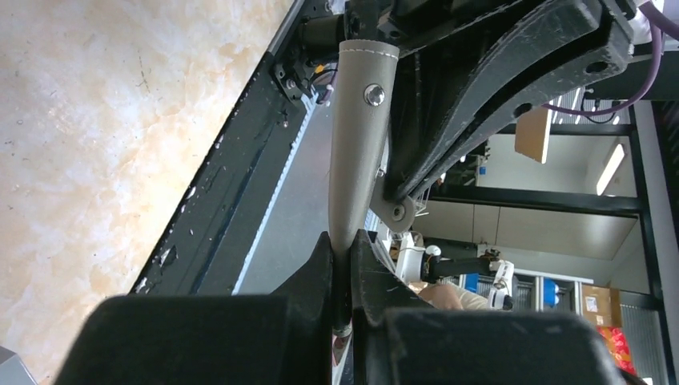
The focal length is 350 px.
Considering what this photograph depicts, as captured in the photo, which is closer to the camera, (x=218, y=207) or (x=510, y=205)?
(x=218, y=207)

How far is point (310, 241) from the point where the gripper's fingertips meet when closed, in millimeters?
434

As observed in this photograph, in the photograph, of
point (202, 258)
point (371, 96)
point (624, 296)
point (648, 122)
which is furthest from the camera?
point (648, 122)

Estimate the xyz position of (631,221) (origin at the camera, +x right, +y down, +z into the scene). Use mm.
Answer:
(3023, 308, 3613)

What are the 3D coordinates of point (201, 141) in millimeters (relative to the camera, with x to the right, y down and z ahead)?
(-145, -51, 348)

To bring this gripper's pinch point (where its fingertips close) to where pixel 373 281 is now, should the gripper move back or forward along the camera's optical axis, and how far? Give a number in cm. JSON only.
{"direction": "back", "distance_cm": 6.0}

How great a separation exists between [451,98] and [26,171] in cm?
26.0

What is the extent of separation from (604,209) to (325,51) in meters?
4.263

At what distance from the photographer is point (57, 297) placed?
23.8cm

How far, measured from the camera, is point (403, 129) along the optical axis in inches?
7.54

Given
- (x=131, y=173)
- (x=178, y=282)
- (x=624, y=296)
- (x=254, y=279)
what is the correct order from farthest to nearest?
(x=624, y=296) → (x=254, y=279) → (x=178, y=282) → (x=131, y=173)

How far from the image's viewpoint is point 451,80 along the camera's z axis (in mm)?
174

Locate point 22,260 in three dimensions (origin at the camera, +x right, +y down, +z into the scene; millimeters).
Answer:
(-206, 43, 218)

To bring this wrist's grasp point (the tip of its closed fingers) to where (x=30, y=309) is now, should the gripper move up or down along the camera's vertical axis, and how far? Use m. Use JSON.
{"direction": "down", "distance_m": 0.057}

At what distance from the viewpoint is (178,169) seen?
324 millimetres

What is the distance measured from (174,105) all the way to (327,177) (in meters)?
0.333

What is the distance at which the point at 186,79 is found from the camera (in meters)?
0.325

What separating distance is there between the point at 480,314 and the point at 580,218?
15.124 feet

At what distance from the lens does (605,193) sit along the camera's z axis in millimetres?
3781

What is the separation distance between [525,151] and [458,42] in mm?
1021

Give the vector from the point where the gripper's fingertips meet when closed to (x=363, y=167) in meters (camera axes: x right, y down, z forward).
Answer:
(0.006, -0.028, -0.035)

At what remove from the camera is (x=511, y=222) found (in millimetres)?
4250

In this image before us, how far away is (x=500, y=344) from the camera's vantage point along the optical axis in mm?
31

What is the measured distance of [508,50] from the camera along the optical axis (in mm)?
140

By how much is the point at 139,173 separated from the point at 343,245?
242 mm

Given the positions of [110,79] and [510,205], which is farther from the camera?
[510,205]
